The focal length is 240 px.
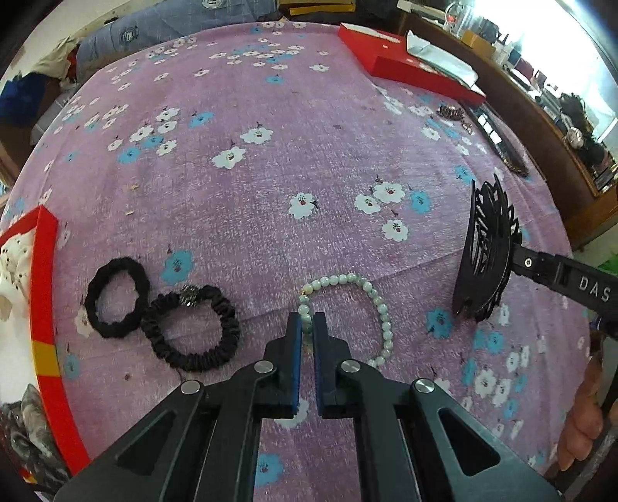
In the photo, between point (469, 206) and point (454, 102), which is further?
point (454, 102)

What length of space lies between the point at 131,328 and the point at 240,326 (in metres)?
0.07

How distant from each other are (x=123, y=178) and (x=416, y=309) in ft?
0.85

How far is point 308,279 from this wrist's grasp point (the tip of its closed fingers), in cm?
2.5

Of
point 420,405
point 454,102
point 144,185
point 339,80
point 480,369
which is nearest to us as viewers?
point 420,405

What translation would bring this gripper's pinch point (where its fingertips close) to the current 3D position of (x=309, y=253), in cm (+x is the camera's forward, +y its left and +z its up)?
(1.9, -0.1, 3.8)

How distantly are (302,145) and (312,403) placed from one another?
0.19 meters

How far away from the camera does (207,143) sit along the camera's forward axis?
17.7 cm

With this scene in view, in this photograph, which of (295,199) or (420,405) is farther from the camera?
(295,199)

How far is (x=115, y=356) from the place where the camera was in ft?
0.35

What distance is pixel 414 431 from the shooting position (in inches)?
1.99

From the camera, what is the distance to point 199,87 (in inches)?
8.38

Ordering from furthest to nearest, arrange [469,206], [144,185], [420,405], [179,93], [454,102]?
[454,102] → [179,93] → [469,206] → [144,185] → [420,405]

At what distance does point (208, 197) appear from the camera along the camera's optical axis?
0.514ft

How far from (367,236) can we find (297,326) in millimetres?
84

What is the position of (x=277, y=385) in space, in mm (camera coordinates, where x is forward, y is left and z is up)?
(70, 10, -42)

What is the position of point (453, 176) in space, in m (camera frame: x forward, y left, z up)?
(0.198, -0.147, 0.082)

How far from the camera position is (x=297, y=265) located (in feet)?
0.48

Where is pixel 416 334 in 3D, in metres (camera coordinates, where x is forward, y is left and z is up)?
(0.137, -0.071, -0.050)

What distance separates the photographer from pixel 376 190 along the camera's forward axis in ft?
0.58

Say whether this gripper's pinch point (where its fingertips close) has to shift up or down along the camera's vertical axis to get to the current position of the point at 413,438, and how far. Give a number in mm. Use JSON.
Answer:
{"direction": "down", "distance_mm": 18}

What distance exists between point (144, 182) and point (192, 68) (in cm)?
23.4

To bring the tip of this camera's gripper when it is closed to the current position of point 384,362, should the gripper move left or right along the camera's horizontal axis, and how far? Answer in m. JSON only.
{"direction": "right", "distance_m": 0.046}

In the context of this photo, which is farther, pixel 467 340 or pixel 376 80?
pixel 376 80

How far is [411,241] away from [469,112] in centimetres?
31.6

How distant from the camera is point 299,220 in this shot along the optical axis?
6.21 inches

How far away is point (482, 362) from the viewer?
0.438ft
